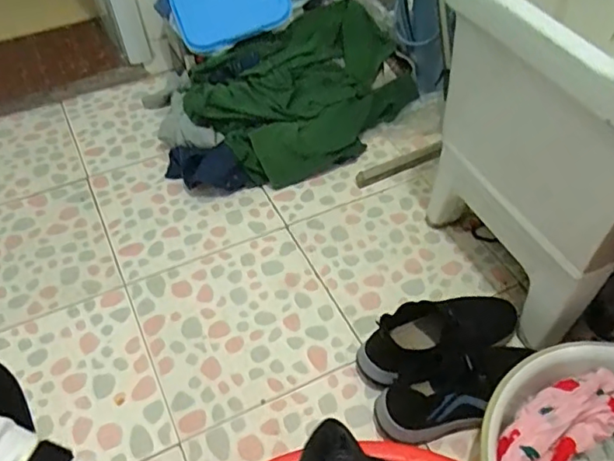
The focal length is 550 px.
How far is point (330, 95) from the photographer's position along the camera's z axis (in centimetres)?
110.7

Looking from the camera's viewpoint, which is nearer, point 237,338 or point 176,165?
point 237,338

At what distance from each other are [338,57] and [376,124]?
6.77 inches

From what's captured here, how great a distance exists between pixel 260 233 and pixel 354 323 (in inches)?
9.71

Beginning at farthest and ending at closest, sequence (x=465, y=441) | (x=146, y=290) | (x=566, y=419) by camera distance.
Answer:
(x=146, y=290) > (x=465, y=441) > (x=566, y=419)

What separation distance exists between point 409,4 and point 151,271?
0.782 metres

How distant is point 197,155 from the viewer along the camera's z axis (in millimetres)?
1054

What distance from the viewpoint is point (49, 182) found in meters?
1.058

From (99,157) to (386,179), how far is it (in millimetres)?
572

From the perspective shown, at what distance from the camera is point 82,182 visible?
1.069 metres

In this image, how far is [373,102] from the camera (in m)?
1.146

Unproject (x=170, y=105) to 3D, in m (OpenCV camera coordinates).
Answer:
(-0.292, -0.268, 1.199)

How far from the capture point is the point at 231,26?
120.5cm

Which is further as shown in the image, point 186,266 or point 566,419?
point 186,266

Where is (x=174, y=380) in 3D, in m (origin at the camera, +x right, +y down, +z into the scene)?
(-0.192, 0.218, 0.805)

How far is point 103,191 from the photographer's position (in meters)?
1.057

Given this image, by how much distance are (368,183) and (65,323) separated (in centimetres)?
59.0

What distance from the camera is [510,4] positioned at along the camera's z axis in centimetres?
61.6

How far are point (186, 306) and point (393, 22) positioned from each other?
0.783 m

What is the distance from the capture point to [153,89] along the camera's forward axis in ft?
4.110

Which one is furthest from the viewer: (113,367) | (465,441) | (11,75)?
(11,75)

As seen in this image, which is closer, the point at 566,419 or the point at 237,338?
the point at 566,419

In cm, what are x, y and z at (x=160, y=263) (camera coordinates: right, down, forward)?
(-24.9, 5.6, 94.7)
